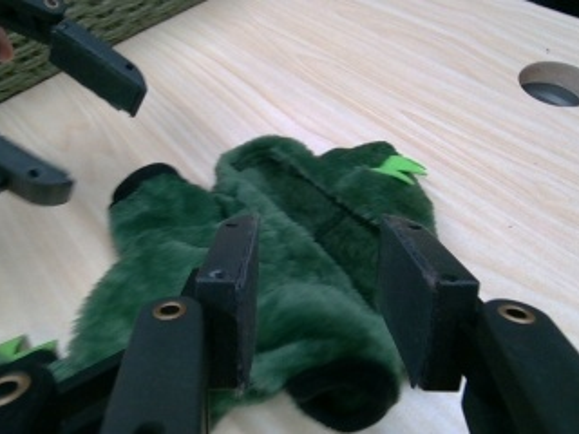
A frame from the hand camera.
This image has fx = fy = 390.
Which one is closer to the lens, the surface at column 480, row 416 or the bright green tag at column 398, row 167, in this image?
The surface at column 480, row 416.
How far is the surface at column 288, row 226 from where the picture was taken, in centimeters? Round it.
18 centimeters.
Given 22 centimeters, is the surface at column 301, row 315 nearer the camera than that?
Yes.
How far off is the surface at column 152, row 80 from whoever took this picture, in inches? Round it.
12 inches.
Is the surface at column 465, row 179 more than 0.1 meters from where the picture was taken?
Yes.
